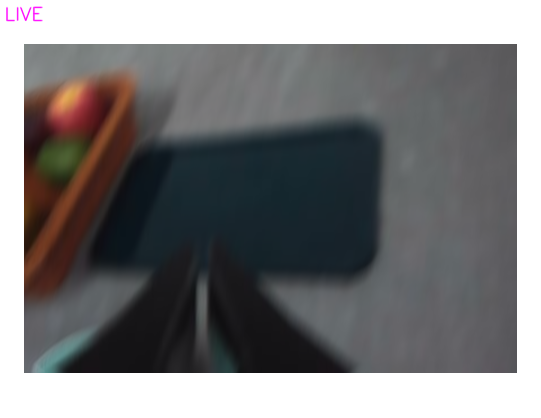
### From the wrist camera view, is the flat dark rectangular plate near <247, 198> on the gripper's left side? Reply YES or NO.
NO

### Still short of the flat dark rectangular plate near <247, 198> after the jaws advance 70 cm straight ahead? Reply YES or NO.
NO

